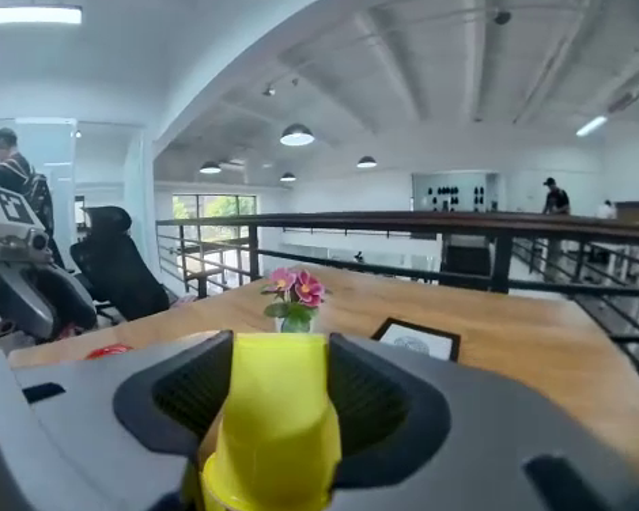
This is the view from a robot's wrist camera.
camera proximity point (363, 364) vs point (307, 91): point (363, 364)
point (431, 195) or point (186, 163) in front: point (186, 163)
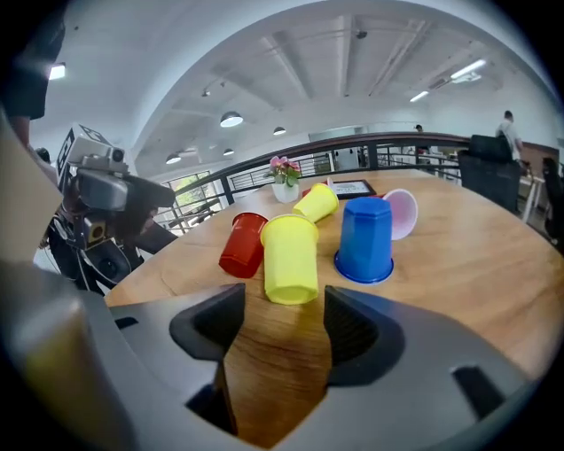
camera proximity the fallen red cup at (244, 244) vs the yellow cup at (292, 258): the yellow cup
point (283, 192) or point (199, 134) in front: point (283, 192)
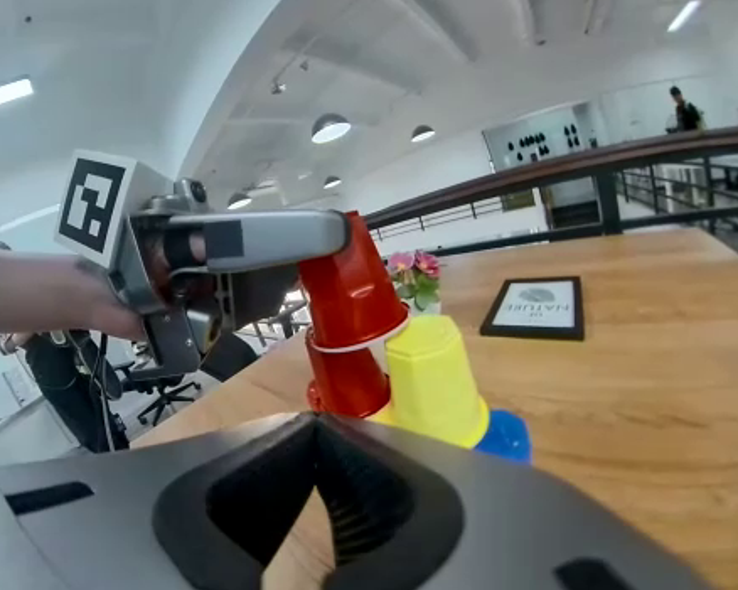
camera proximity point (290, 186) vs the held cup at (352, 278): the held cup at (352, 278)
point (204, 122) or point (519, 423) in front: point (519, 423)
